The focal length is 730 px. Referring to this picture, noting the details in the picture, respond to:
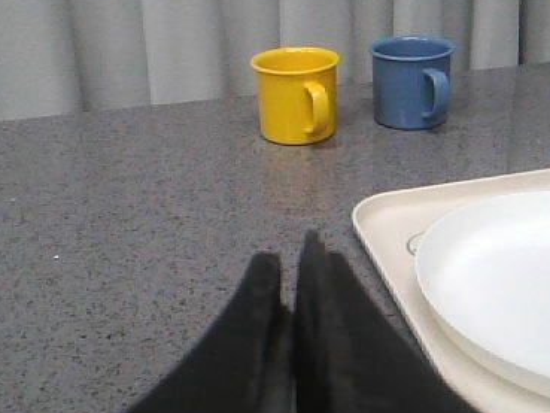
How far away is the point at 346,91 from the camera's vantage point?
75.7cm

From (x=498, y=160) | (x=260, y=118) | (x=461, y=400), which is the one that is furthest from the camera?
(x=260, y=118)

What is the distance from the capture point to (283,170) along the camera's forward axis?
585 mm

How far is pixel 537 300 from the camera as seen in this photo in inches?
15.90

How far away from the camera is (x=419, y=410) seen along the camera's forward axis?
0.245 ft

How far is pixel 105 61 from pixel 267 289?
66.9 centimetres

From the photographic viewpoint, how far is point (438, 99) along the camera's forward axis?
619 millimetres

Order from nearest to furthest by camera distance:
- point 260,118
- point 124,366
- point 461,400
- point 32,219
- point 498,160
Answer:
point 461,400 < point 124,366 < point 32,219 < point 498,160 < point 260,118

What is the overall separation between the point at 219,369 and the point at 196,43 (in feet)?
2.210

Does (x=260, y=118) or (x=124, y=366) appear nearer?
(x=124, y=366)

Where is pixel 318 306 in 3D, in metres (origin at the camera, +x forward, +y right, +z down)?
(0.101, 0.006, 0.013)

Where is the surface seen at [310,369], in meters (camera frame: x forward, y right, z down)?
(0.101, 0.005, 0.022)

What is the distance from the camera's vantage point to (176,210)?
21.07 inches

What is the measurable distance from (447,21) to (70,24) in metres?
0.392

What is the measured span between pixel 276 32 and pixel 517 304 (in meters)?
0.446

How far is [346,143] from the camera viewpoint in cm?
62.8

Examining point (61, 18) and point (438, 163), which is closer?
point (438, 163)

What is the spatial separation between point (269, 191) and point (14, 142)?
269 millimetres

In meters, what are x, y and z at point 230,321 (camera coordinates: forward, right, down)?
(0.098, -0.006, 0.015)

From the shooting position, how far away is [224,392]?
78 millimetres

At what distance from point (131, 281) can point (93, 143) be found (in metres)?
0.246

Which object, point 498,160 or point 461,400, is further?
point 498,160

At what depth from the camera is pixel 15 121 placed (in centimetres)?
72.8
